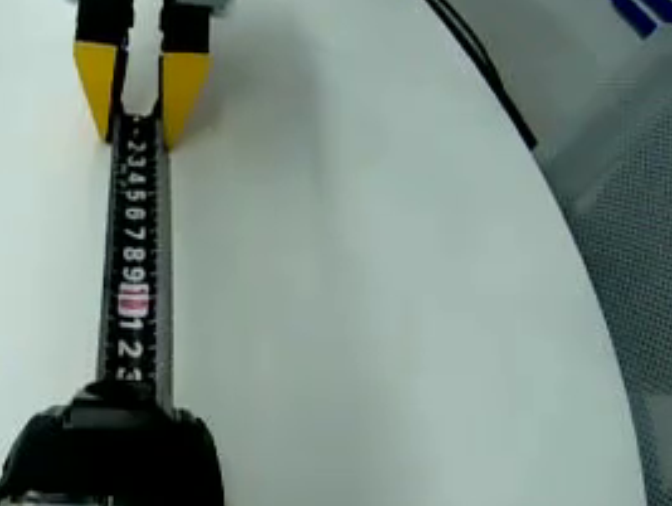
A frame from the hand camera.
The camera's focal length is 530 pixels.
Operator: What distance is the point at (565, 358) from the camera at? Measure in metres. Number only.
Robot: 0.260
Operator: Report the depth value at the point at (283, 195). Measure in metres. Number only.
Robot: 0.253
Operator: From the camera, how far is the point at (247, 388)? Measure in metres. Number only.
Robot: 0.187
